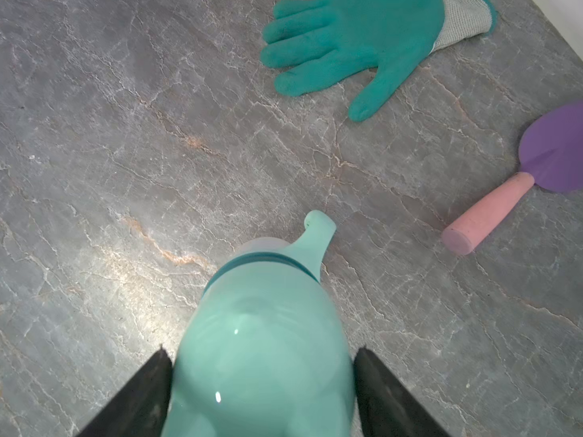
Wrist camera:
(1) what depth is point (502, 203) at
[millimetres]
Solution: 263 mm
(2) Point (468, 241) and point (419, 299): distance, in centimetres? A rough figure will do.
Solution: 7 cm
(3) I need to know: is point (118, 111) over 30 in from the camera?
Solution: no
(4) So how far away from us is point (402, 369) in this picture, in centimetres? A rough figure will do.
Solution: 27 cm
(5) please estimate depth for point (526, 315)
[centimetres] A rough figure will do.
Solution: 29 cm
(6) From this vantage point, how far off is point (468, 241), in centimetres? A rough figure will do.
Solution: 24 cm
